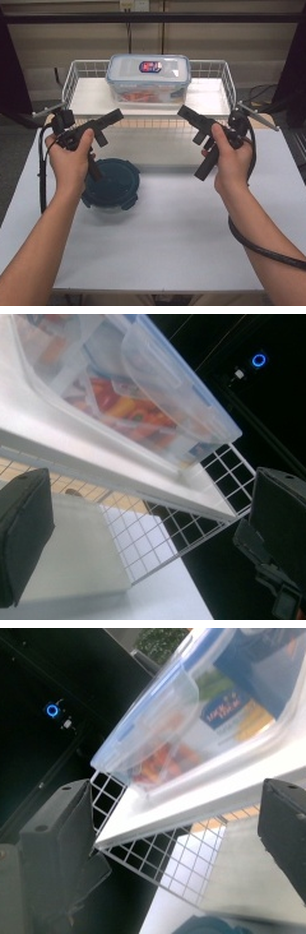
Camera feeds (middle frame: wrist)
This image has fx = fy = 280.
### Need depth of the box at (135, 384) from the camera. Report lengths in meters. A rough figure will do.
Approximately 0.16 meters

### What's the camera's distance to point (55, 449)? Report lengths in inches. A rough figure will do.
Approximately 5 inches

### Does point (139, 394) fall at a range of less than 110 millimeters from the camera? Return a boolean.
False

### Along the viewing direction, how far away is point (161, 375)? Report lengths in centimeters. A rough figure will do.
Approximately 16 centimeters

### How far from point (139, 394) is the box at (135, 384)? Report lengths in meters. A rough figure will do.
Approximately 0.01 meters

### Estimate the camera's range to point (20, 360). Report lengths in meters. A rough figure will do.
Approximately 0.16 meters

